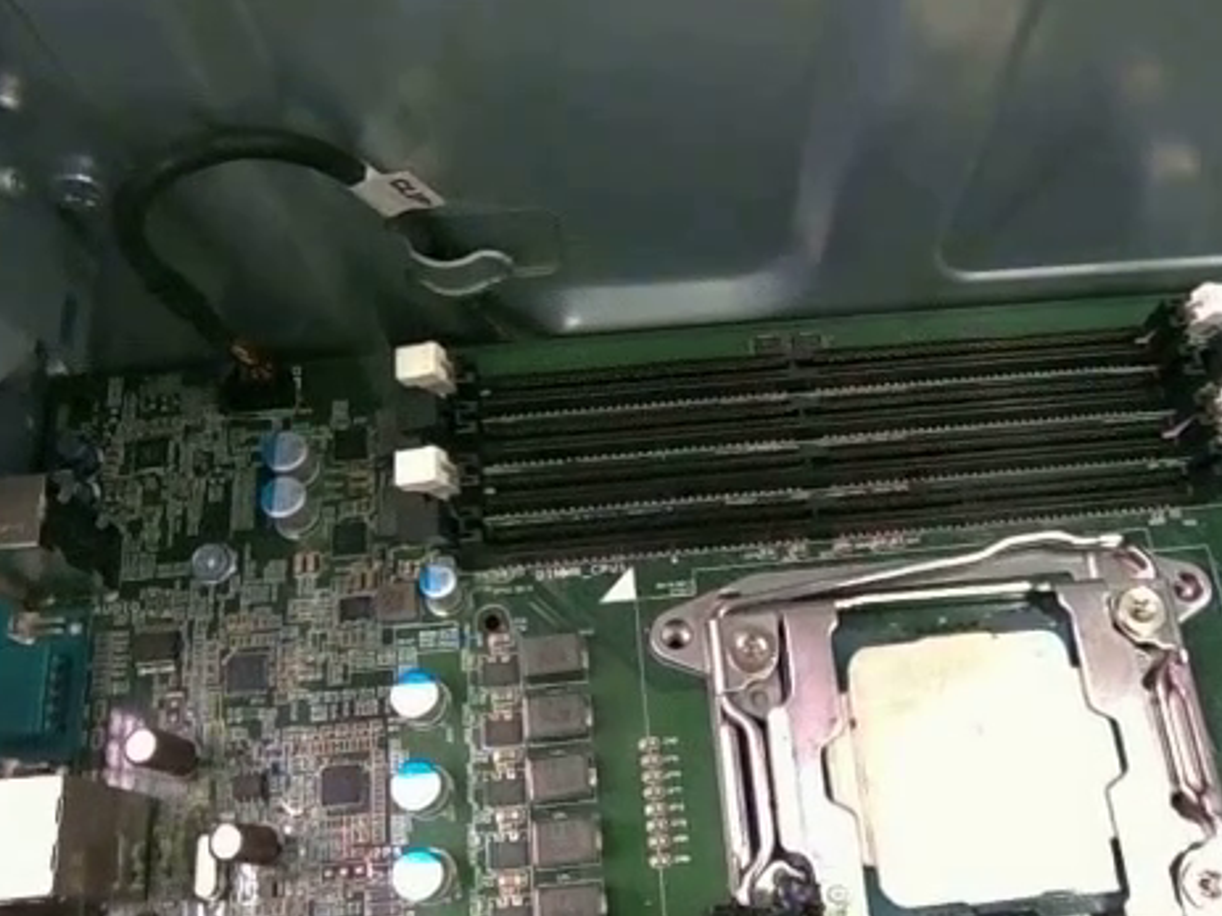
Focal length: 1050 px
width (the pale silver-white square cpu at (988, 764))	5 centimeters
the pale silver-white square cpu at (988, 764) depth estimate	17 centimeters
